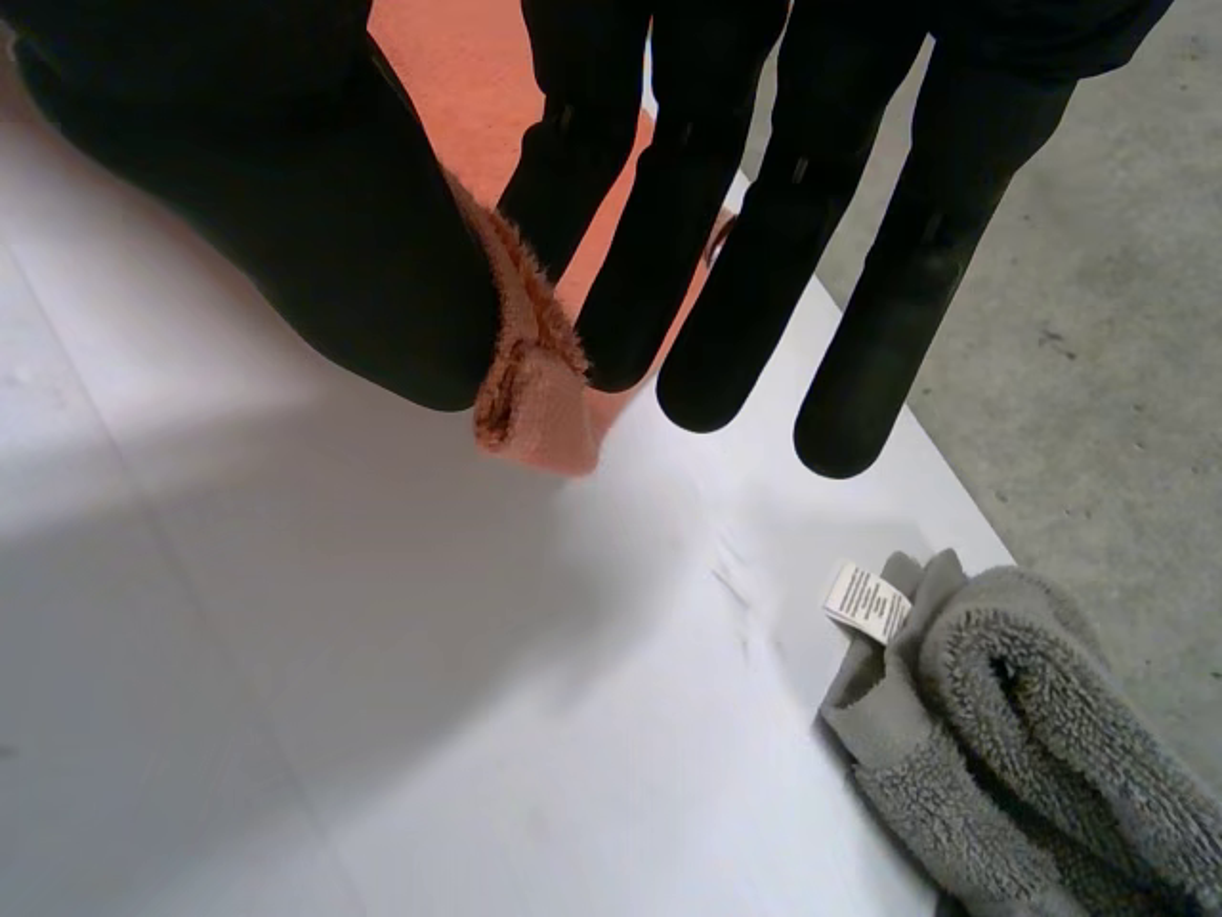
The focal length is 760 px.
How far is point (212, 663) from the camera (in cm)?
12.7
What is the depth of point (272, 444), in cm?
15.8
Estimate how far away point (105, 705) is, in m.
0.114
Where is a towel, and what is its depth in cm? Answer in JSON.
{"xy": [995, 740], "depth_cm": 21.9}
